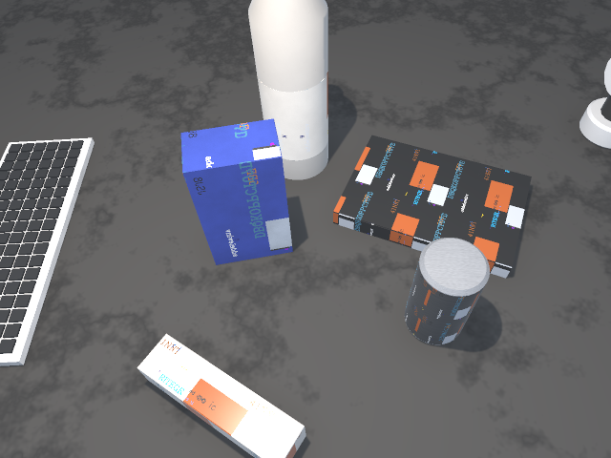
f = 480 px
the spot at pixel (495, 388) depth (from camera):
50.6 cm
point-to-point distance the spot at pixel (381, 238)–the box @ (222, 401):
28.4 cm
the book @ (434, 200) distance from the can @ (445, 289):
21.0 cm
farther from viewpoint the can @ (445, 289) vs the spot at pixel (89, 375):
The spot at pixel (89, 375)
the box @ (222, 401) or the book @ (434, 200) in front:
The box
